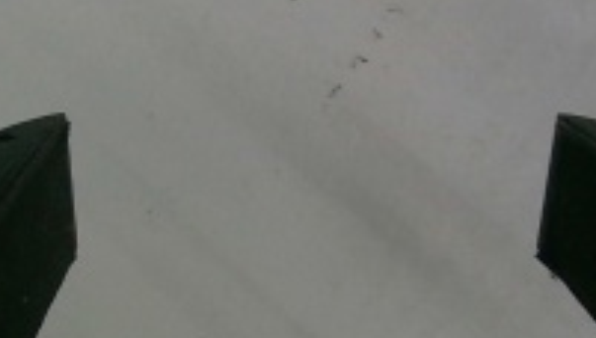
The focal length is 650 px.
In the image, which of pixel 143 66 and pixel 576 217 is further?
pixel 143 66

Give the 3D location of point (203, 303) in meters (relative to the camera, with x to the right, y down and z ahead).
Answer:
(-0.029, 0.041, 0.199)

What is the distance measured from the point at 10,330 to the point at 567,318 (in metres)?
0.160

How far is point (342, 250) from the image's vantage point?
19.5cm

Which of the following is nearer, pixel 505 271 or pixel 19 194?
pixel 19 194

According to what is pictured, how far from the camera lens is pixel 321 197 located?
0.195m

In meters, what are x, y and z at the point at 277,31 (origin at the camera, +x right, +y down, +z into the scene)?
(-0.007, -0.042, 0.194)

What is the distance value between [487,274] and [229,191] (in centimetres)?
7.9

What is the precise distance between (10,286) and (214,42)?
13.0cm

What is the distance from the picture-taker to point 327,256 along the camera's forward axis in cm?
19.6

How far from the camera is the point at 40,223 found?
86 millimetres

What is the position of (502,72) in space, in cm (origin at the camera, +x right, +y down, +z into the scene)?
(5.9, -2.8, 18.9)

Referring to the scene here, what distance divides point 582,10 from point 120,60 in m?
0.138

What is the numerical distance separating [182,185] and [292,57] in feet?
0.169

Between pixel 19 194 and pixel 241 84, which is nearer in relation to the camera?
pixel 19 194

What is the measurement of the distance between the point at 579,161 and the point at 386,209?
0.102m

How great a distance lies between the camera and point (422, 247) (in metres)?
0.193

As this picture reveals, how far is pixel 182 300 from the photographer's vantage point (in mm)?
200

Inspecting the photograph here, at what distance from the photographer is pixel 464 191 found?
0.630 feet

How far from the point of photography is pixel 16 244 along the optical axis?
7.8 centimetres

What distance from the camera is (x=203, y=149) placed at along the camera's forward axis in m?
0.197
